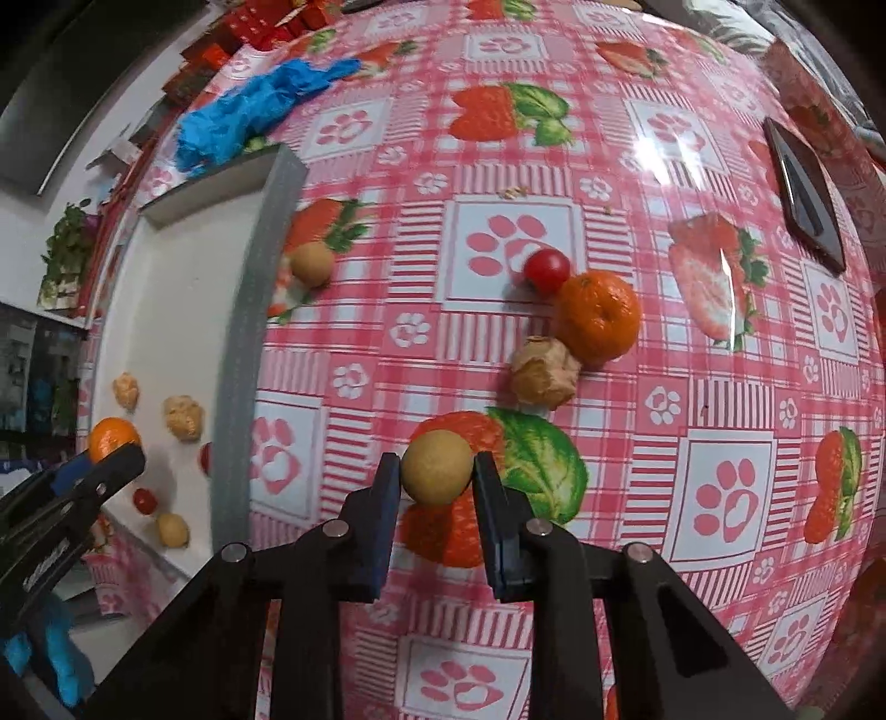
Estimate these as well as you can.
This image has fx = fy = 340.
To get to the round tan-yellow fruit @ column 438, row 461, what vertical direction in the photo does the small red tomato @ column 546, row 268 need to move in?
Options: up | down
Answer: down
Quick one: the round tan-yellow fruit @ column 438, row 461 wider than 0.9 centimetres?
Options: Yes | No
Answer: Yes
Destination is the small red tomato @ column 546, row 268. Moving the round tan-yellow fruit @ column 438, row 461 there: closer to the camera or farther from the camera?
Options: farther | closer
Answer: farther
